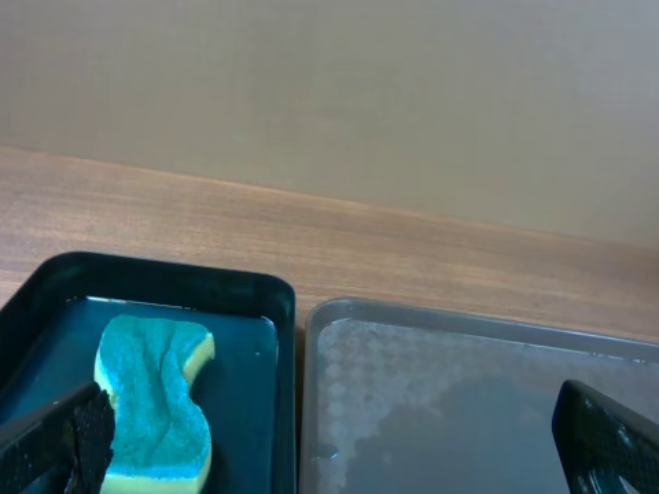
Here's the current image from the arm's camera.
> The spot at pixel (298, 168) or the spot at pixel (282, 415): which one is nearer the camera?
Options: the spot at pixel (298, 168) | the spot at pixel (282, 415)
the spot at pixel (282, 415)
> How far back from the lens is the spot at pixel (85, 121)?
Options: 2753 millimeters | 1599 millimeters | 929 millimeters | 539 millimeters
539 millimeters
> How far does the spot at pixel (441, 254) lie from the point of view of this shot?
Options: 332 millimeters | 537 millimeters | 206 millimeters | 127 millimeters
537 millimeters
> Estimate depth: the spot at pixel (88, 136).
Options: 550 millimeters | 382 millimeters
550 millimeters
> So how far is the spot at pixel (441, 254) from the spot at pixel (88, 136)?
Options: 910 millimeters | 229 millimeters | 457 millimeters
457 millimeters
